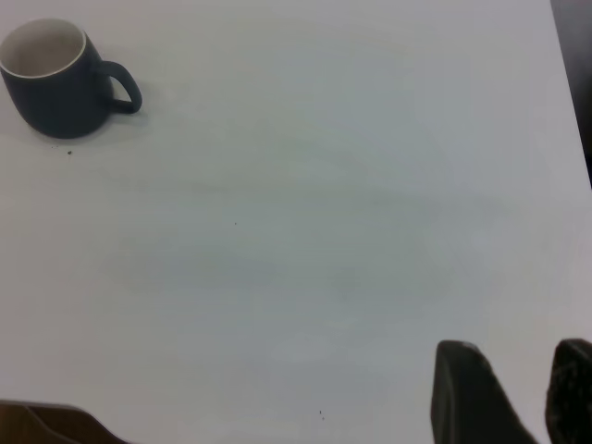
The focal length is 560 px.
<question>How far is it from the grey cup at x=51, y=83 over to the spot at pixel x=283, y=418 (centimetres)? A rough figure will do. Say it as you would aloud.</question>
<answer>Thirty-five centimetres.</answer>
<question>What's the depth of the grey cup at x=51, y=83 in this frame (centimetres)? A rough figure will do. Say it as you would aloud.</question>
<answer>Fifty-one centimetres.</answer>
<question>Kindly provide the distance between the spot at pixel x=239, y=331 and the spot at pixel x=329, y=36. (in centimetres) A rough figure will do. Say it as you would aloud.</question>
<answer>Thirty-six centimetres.</answer>
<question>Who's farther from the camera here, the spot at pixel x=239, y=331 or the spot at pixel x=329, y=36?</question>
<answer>The spot at pixel x=329, y=36.</answer>
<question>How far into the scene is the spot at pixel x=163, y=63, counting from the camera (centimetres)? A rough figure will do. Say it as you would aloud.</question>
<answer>Sixty-three centimetres.</answer>
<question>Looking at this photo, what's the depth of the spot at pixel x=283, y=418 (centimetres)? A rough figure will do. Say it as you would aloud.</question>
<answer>Forty-four centimetres.</answer>
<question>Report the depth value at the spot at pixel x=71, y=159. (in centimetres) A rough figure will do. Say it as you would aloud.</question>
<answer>Fifty-seven centimetres.</answer>
